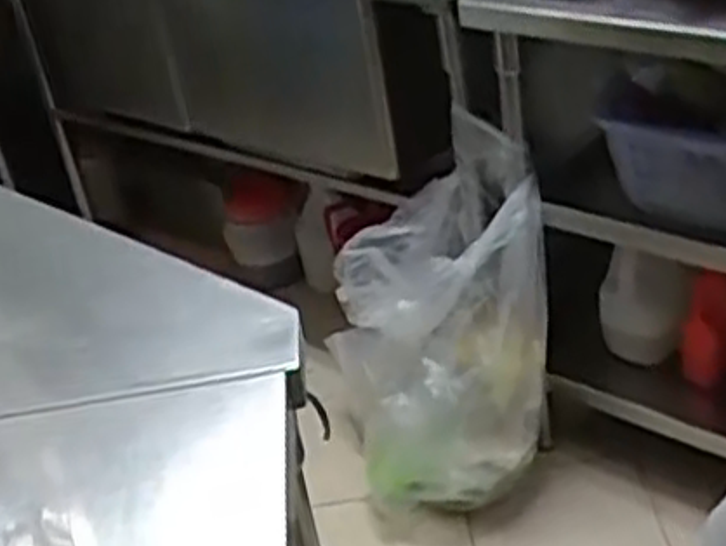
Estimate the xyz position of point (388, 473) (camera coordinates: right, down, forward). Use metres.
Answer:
(0.040, 0.319, 1.756)

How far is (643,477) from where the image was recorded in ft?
5.89

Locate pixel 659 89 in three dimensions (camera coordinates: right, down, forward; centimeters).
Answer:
(40.8, -25.3, 149.0)

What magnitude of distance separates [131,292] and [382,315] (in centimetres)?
78.2

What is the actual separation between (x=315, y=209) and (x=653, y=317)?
2.071ft

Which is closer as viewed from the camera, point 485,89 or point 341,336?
point 485,89

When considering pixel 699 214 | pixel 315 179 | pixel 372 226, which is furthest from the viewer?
pixel 315 179

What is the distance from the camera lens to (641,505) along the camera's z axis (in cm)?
174.1

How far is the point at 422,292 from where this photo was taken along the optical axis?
1.63 m

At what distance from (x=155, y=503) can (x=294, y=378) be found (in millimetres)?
149

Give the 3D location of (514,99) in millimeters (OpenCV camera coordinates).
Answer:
(210, -239, 1503)

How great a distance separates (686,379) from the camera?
1.60m

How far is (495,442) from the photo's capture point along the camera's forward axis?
5.420 feet

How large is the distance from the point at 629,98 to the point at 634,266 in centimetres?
29.7

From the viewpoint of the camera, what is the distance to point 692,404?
5.230 feet

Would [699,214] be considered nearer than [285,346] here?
No

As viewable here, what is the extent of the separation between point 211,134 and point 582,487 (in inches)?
33.37

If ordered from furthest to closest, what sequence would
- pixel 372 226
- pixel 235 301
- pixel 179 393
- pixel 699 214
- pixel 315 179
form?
pixel 315 179
pixel 372 226
pixel 699 214
pixel 235 301
pixel 179 393

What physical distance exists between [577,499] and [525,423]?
16.7 centimetres

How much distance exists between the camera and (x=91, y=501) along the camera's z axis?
2.697 feet

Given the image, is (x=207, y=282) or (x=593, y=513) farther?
(x=593, y=513)

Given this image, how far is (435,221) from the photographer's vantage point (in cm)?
170.0

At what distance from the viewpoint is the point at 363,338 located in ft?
5.97
